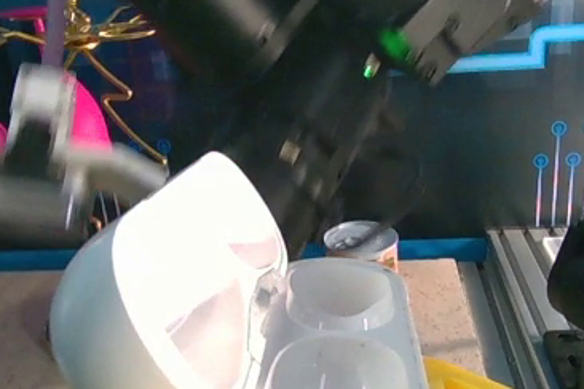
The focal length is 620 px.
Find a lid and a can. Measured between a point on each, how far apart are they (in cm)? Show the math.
Lid: at (147, 364), depth ≈ 5.3 cm
Can: at (342, 236), depth ≈ 64.0 cm
Difference in the image plane ≈ 6.4 cm
Depth difference = 64.0 - 5.3 = 58.7 cm
Total distance = sqrt(difference in the image plane^2 + depth difference^2) = sqrt(6.4^2 + 58.7^2) = 59.0 cm
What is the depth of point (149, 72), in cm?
71.8
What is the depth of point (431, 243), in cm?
76.4
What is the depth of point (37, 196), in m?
0.223
